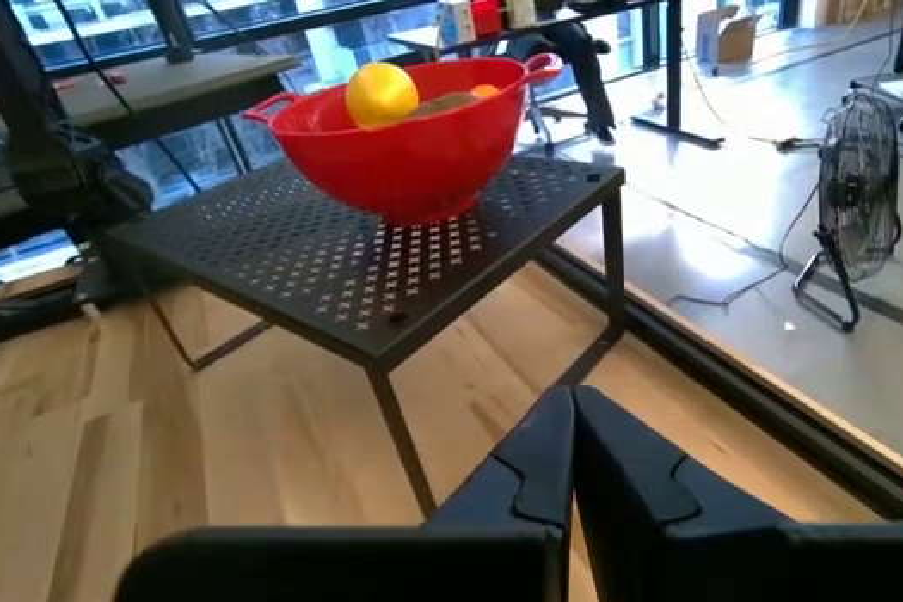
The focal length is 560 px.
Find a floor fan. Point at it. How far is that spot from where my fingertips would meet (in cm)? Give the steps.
Where the fingertips would meet: pixel (579, 404), depth ≈ 10.9 cm
Floor fan: pixel (860, 229), depth ≈ 165.8 cm
Forward = object depth − fingertip depth = 165.8 − 10.9 = 154.9 cm
Right of the fingertips ≈ 99.4 cm
Down from the fingertips ≈ -25.9 cm
Straight-line distance = √(forward² + right² + down²) = √(154.9² + 99.4² + (-25.9)²) = 185.9 cm
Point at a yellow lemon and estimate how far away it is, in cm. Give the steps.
Pixel: (382, 93)
Edges: (347, 109), (410, 78)
Span in the image = √((410 − 347)² + (109 − 78)²) = 70 px
True span ≈ 4.2 cm
Depth = focal length × true span ÷ span in the image = 560 × 4.2 ÷ 70 = 33.6 cm
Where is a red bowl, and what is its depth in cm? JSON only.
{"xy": [408, 171], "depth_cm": 28.4}
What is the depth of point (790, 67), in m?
3.975
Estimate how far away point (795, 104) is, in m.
3.354
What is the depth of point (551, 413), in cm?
9.0
